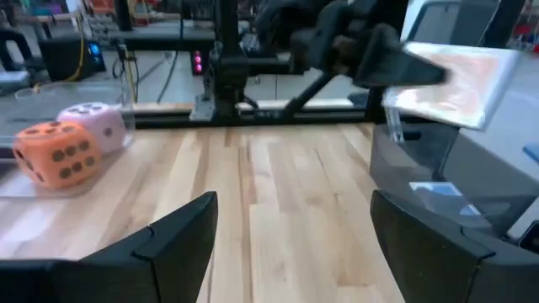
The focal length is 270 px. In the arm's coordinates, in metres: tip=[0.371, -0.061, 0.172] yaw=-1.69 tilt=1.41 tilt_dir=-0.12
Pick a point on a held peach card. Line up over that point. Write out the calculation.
Held peach card: pixel (456, 76)
Going straight down, the gripper lands: below the picture
Offset right in the picture ≈ 0.152 m
Offset up in the picture ≈ 0.154 m
Picture right, in the arm's axes = (cos(yaw), sin(yaw)) = (cos(-1.69), sin(-1.69)) = (-0.119, -0.993)
Picture up, in the arm's axes = (-sin(yaw), cos(yaw)) = (0.993, -0.119)
Move = offset right × picture right + offset up × picture up = 0.152 × (-0.119, -0.993) + 0.154 × (0.993, -0.119) = (0.135, -0.169) m
Target = tip + move = (0.371, -0.061) + (0.135, -0.169) = (0.506, -0.230) m
Distance to move = √(0.135² + (-0.169)²) = 0.216 m
Lined up before moving (within 0.02 m)? 0.216 ≥ 0.02, so no
